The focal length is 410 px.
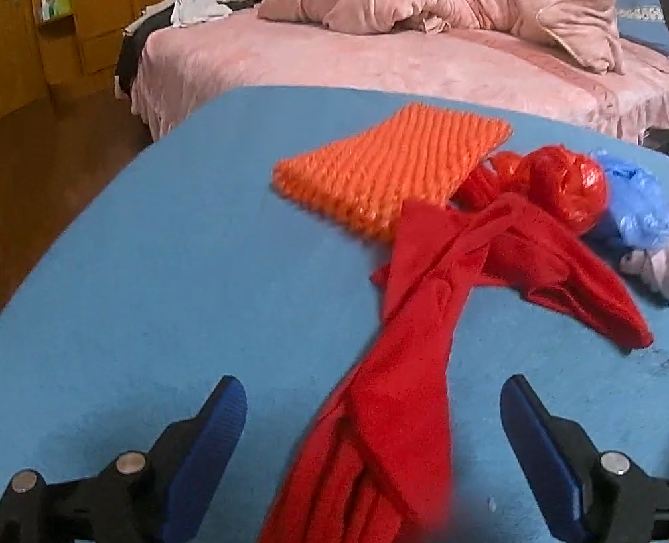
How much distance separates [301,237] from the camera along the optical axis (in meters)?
0.22

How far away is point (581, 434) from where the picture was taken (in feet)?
0.24

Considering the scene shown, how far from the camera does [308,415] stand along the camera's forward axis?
0.15m

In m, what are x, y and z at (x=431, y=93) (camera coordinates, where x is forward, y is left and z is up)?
(0.532, -0.134, 0.256)

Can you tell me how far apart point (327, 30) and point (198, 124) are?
0.68 metres

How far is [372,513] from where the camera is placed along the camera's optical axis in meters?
0.11

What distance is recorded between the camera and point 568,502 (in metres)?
0.06

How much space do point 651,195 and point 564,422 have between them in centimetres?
18.9

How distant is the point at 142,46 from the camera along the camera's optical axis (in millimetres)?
1131

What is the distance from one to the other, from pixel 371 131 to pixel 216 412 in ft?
0.75

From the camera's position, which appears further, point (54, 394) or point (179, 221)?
point (179, 221)

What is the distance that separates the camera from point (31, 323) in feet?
0.59

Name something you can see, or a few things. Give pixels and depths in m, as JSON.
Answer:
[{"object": "crumpled red plastic bag", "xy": [568, 186], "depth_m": 0.186}, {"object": "long red cloth", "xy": [372, 475], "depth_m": 0.114}]

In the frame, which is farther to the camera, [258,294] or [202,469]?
[258,294]

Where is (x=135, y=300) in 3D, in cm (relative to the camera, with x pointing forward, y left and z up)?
(19.0, 10.2, -1.4)

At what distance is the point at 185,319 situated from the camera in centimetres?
18.1

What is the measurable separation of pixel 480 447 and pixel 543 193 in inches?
5.19
